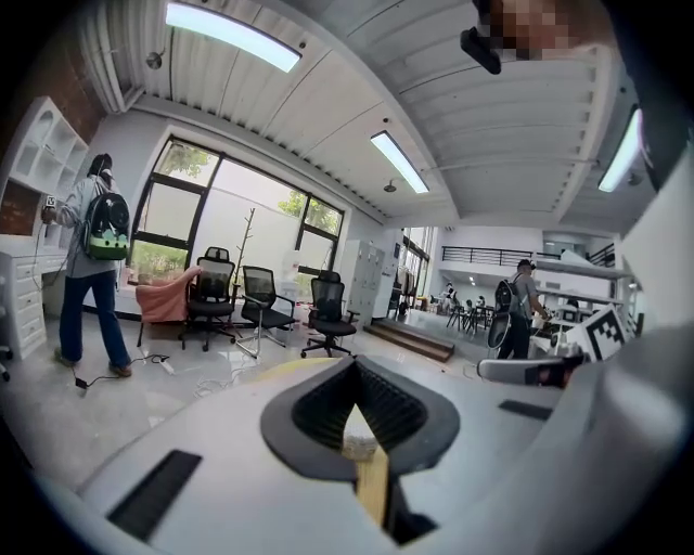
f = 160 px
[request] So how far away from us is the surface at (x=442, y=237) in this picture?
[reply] About 4.725 metres.
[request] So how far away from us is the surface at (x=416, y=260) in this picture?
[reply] About 4.924 metres.
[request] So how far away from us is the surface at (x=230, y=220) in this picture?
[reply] About 2.194 metres.
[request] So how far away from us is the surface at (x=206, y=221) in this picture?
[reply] About 1.932 metres.
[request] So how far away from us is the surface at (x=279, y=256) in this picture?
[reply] About 2.867 metres.
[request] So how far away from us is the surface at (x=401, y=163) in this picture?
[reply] About 1.737 metres.
